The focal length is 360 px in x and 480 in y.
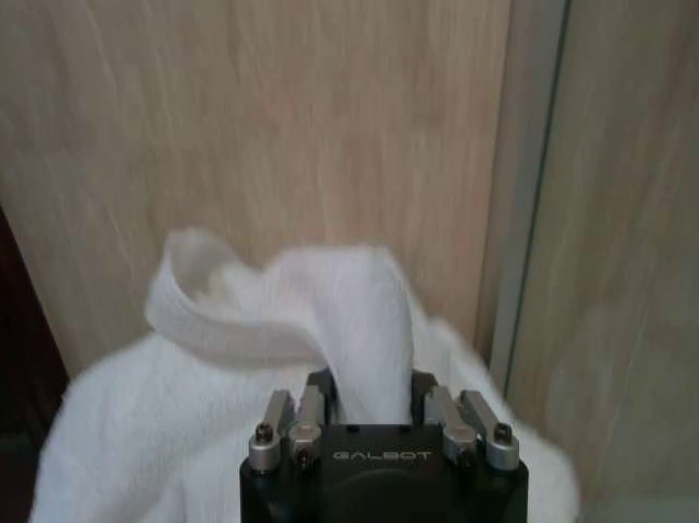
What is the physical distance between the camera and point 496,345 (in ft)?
1.27

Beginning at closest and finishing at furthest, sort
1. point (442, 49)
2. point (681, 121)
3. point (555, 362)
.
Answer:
point (442, 49)
point (681, 121)
point (555, 362)

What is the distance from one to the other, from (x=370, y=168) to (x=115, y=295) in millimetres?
290

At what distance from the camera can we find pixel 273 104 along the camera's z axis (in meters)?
0.33

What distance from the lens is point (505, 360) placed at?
0.39 meters

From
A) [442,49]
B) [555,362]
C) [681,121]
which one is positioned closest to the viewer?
[442,49]

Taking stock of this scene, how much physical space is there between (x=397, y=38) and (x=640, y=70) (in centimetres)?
23.5

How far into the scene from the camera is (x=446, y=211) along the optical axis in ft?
1.22

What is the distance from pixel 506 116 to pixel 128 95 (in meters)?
0.34

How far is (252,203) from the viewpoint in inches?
14.06

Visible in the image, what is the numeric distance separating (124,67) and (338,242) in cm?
22.5

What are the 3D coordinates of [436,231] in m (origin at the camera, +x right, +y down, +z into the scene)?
(0.092, -0.023, 0.378)

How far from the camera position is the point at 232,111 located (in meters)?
0.33

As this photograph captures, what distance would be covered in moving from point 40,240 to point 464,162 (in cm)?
43.0

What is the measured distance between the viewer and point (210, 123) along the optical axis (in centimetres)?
33.0

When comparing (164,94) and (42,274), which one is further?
(42,274)

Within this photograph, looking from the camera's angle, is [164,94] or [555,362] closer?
[164,94]

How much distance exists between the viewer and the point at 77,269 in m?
0.37

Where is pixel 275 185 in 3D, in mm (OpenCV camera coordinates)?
(-72, -55, 352)

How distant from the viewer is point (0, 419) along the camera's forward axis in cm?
55.6

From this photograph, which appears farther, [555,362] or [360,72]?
[555,362]

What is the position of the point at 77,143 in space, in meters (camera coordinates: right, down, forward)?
(-0.250, -0.082, 0.330)

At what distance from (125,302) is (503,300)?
403 millimetres
